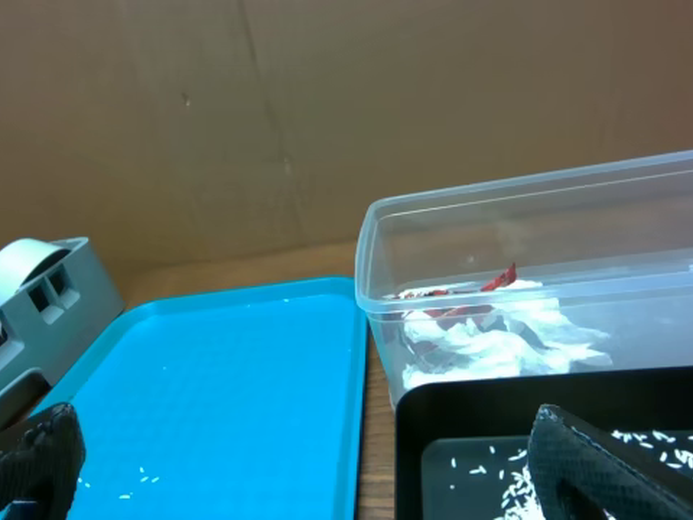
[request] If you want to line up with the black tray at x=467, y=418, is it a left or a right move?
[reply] right
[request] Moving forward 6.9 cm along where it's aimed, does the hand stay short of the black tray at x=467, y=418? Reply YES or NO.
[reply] YES
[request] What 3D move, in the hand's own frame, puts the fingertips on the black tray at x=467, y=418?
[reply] right: 10.4 cm, down: 14.8 cm and forward: 16.0 cm
